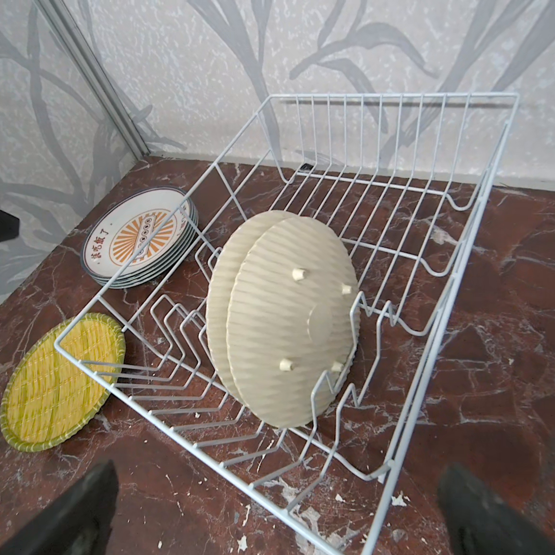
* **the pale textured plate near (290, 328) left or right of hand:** right
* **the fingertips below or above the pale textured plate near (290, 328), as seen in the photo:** below
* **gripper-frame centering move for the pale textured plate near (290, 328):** right: 1.1 centimeters, down: 5.6 centimeters
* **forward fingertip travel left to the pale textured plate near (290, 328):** 16.3 centimeters
